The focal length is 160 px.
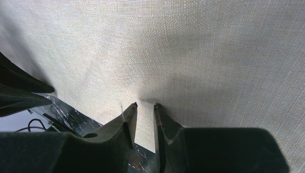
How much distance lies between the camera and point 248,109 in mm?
101

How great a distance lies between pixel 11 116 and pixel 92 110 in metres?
0.64

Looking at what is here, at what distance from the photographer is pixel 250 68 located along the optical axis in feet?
0.28

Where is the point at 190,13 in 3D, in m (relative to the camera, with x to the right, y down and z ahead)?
(0.020, -0.040, 0.083)

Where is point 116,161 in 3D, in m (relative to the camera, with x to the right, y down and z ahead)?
(-0.017, 0.035, 0.073)

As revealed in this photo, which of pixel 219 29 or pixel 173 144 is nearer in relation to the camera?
pixel 173 144

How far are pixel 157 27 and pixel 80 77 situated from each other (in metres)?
0.14

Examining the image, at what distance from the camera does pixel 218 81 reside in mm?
100

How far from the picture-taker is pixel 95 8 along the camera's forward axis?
0.384 ft

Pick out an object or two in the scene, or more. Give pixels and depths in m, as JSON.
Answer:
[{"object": "cloth", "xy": [187, 50], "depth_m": 0.099}]

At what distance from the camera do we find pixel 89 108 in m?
0.25

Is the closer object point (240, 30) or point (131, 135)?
point (240, 30)

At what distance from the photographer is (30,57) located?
0.859ft

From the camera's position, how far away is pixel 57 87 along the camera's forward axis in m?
0.28

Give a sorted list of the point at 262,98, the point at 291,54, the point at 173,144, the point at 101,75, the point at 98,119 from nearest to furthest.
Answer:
the point at 173,144
the point at 291,54
the point at 262,98
the point at 101,75
the point at 98,119

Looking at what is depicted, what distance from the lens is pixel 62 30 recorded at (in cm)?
15.7

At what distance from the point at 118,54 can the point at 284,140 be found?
13.2 centimetres

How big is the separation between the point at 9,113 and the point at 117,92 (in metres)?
0.23
